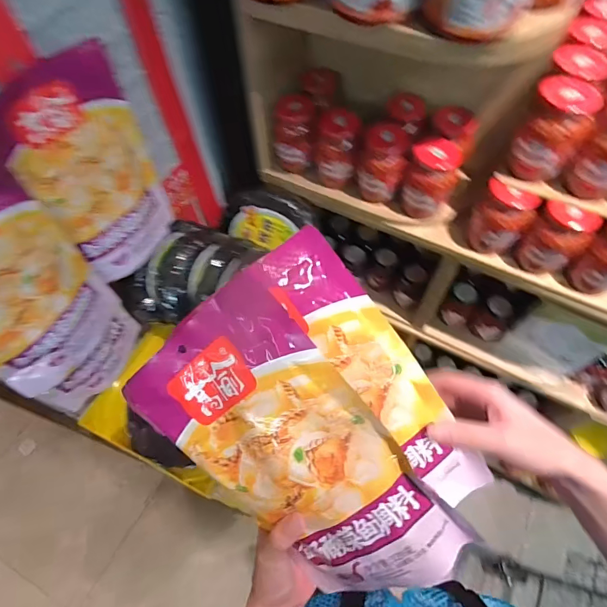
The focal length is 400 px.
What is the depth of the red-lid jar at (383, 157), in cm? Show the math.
Edges: (391, 121), (372, 202)
Physical size ≈ 14.2 cm
Apparent size = √((391 - 372)² + (202 - 121)²) = 83 px
Depth = focal length · physical size / apparent size = 400 · 14.2 / 83 = 68.4 cm
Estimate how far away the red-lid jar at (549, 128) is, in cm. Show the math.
Edges: (576, 78), (528, 181)
Physical size ≈ 15.7 cm
Apparent size = √((576 - 528)² + (181 - 78)²) = 114 px
Depth = focal length · physical size / apparent size = 400 · 15.7 / 114 = 55.1 cm
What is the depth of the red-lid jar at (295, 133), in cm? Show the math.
Edges: (295, 93), (295, 173)
Physical size ≈ 14.4 cm
Apparent size = 173 - 93 = 80 px
Depth = focal length · physical size / apparent size = 400 · 14.4 / 80 = 72.0 cm
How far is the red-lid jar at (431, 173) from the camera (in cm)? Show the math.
Edges: (442, 137), (419, 219)
Physical size ≈ 14.0 cm
Apparent size = √((442 - 419)² + (219 - 137)²) = 85 px
Depth = focal length · physical size / apparent size = 400 · 14.0 / 85 = 65.9 cm
